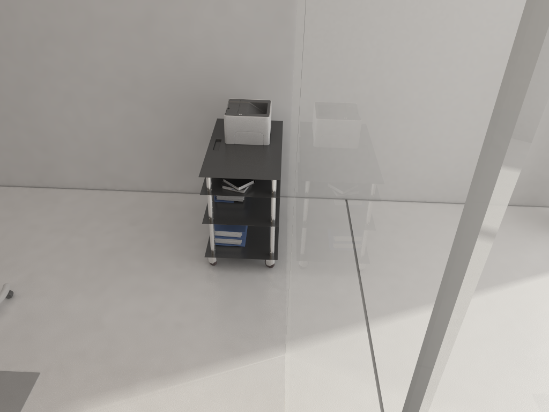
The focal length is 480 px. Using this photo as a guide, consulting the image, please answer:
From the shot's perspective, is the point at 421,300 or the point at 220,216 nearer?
the point at 421,300

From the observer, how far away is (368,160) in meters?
0.39

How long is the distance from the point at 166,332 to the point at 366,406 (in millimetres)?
3060

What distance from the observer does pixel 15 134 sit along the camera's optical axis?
4.37 meters

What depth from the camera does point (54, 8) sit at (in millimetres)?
3736

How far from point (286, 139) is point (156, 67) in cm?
127

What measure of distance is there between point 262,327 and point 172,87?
216 cm

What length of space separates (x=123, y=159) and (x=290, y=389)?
3.21 meters

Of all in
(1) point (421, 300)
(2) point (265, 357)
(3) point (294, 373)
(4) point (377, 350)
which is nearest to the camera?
(1) point (421, 300)

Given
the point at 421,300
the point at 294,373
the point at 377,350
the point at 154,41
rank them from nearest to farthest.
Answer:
the point at 421,300, the point at 377,350, the point at 294,373, the point at 154,41

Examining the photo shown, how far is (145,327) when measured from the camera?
10.7 ft

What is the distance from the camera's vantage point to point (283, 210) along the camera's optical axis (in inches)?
176

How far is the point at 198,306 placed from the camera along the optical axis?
11.3 feet

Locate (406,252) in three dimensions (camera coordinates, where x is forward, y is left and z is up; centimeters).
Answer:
(27, -7, -3)

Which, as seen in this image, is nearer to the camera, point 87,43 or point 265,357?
point 265,357

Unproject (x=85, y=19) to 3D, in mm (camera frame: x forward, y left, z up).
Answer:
(3774, 1500, 1483)

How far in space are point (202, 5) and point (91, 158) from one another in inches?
70.7

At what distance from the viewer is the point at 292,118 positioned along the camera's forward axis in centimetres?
371

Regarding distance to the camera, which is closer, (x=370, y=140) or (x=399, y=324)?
(x=399, y=324)

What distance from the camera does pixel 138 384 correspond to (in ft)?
9.49

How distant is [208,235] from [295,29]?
1.85 meters

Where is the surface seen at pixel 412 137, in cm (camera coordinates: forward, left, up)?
(26, -8, 4)

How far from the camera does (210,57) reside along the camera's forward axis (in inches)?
154
